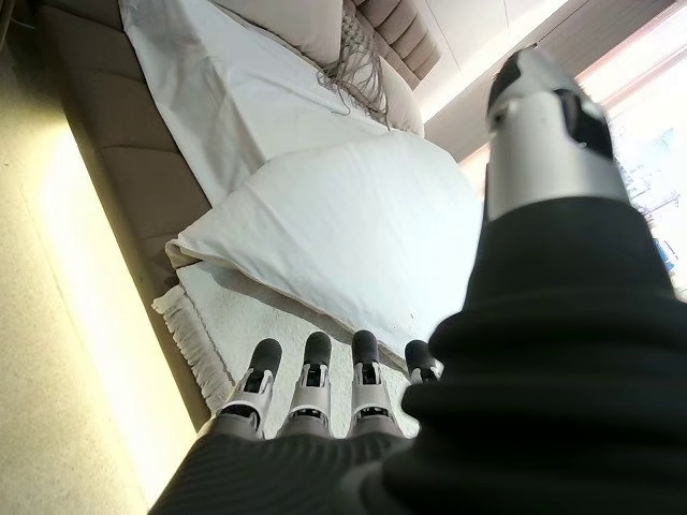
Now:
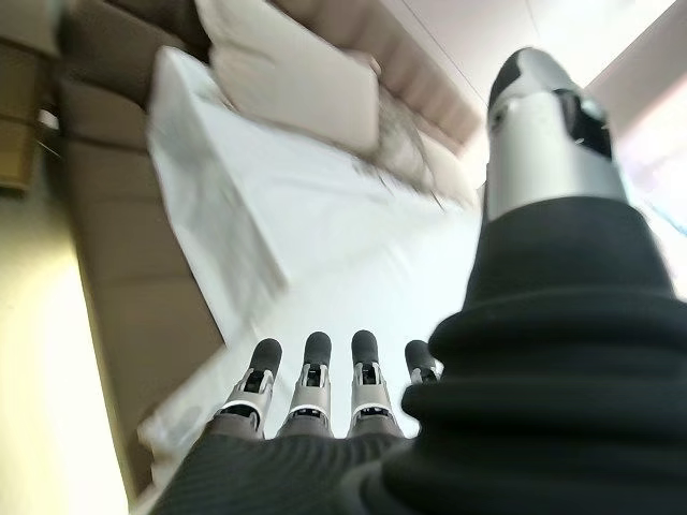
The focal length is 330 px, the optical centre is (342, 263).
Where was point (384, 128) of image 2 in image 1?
[346, 42]
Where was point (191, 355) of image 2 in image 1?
[187, 209]
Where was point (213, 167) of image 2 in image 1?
[193, 53]
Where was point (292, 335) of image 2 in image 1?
[275, 188]
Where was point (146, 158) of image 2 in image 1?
[122, 33]
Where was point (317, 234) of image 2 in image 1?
[287, 127]
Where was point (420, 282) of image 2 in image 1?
[366, 171]
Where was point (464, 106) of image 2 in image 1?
[423, 34]
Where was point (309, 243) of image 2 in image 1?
[281, 133]
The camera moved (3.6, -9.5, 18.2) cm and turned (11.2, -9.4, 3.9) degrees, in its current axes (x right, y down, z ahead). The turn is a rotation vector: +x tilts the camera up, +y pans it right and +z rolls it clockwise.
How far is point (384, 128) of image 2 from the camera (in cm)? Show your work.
Match in image 1: (346, 42)
Lens distortion: small
Without the rotation = (346, 42) rotated by (-11.2, 9.4, -3.9) degrees = (386, 122)
Shift in y = 122 - 128 = -6 px, too small to triangulate
Depth by eye ≈ 122.3 cm
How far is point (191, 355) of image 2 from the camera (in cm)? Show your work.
Match in image 1: (187, 209)
Lens distortion: small
Without the rotation = (187, 209) rotated by (-11.2, 9.4, -3.9) degrees = (249, 283)
Shift in y = 283 - 355 = -72 px
Pixels from centre = 283 - 263 = 20 px
Depth = (focal length · move down - pixels from centre · move ahead) / shift = (330 · (-9.5) - 20 · 18.2) / (-72) = (-3135 - 364) / (-72) = -3499 / (-72) = 48.6 cm
